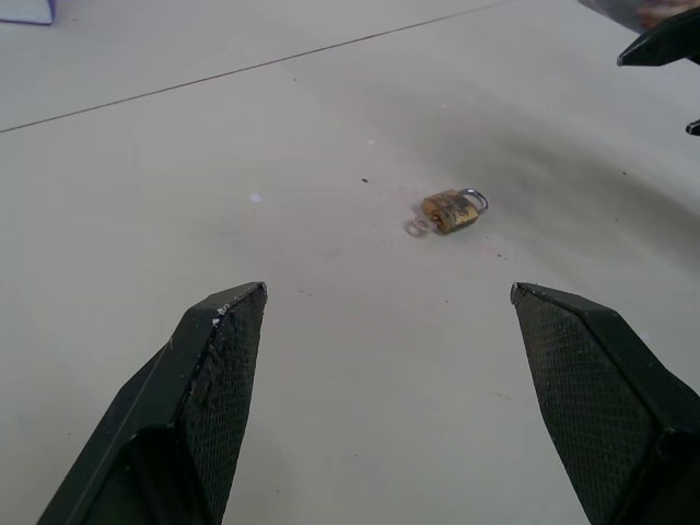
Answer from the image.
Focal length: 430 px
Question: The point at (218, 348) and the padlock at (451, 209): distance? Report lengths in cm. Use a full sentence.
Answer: The 3D distance between the point at (218, 348) and the padlock at (451, 209) comes to 18.1 centimeters.

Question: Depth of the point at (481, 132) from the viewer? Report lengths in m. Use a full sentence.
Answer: From where the picture was taken, the point at (481, 132) is about 0.304 meters away.

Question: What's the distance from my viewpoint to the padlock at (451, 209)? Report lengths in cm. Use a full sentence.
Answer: The camera sees the padlock at (451, 209) at a depth of 22.9 centimeters.

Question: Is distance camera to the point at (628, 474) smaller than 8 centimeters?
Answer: yes

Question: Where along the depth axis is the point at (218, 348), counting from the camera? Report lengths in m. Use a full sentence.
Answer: The distance from the camera to the point at (218, 348) is 0.070 meters.

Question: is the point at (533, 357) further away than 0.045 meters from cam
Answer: yes

